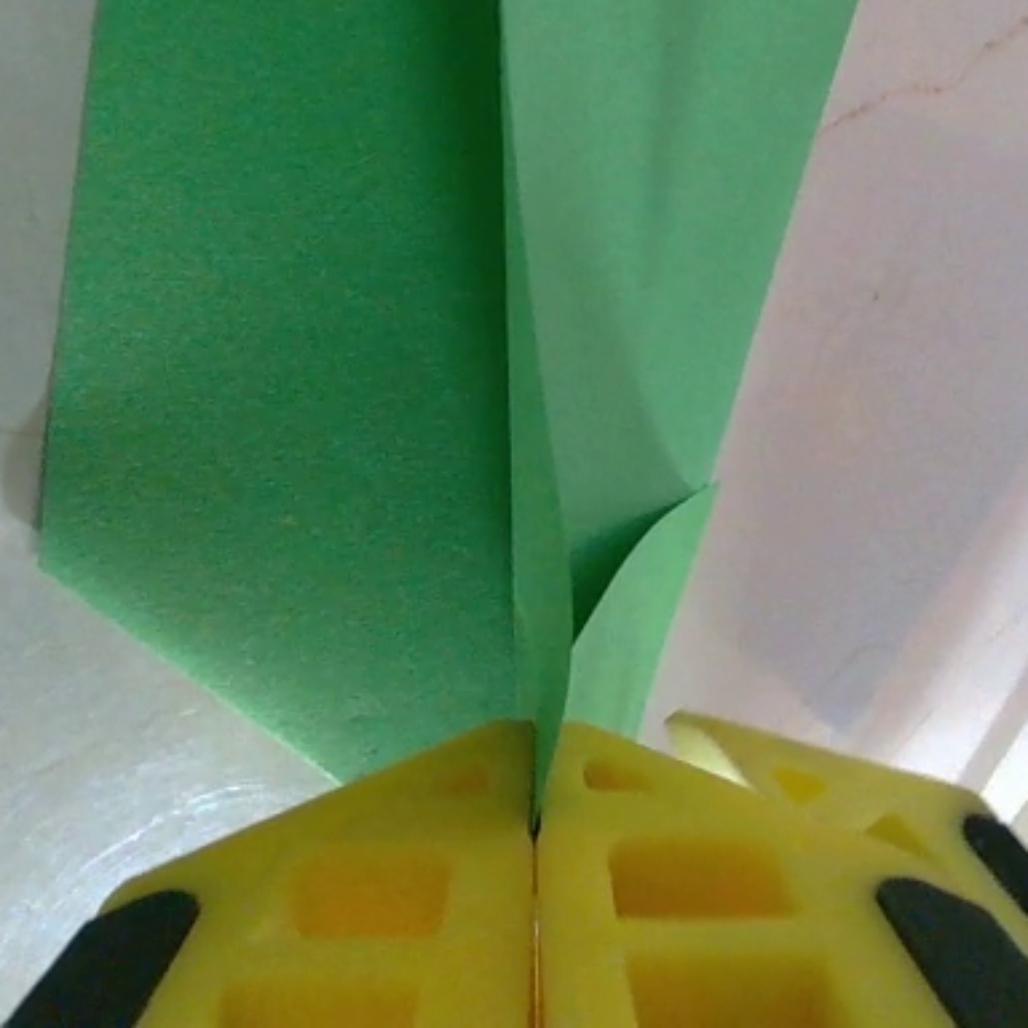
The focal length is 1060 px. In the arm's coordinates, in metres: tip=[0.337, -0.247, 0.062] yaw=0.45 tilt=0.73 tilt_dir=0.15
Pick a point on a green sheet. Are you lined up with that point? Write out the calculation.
Green sheet: at (443, 159)
Going straight down, the gripper lands at: (302, 539)
Gap right in the image ≈ 0.022 m
Gap up in the image ≈ 0.039 m
Image right, in the arm's axes = (cos(yaw), sin(yaw)) = (cos(0.45), sin(0.45)) = (0.900, 0.435)
Image up, in the arm's axes = (-sin(yaw), cos(yaw)) = (-0.435, 0.900)
Move = gap right × image right + gap up × image up = 0.022 × (0.900, 0.435) + 0.039 × (-0.435, 0.900) = (0.003, 0.045) m
Goal = tip + move = (0.337, -0.247) + (0.003, 0.045) = (0.340, -0.202) m
Distance to move = √(0.003² + 0.045²) = 0.045 m
Lined up (within 0.02 m)? 0.045 ≥ 0.02, so no
